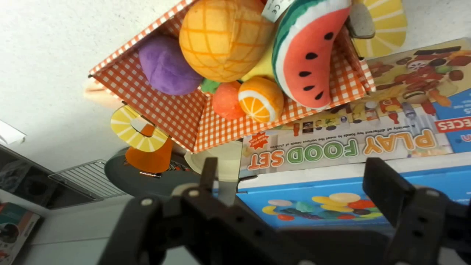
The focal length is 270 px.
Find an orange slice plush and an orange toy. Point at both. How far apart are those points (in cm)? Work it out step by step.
Orange slice plush: pixel (260, 94), depth ≈ 30.0 cm
Orange toy: pixel (226, 30), depth ≈ 22.4 cm
Difference across the image ≈ 5.5 cm
Depth difference = 30.0 - 22.4 = 7.6 cm
Straight-line distance = √(difference across the image² + depth difference²) = √(5.5² + 7.6²) = 9.4 cm
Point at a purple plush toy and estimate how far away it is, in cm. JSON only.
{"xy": [172, 76], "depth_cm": 31.6}
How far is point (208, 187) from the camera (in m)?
0.126
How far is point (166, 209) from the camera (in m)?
0.112
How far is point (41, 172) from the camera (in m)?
0.757
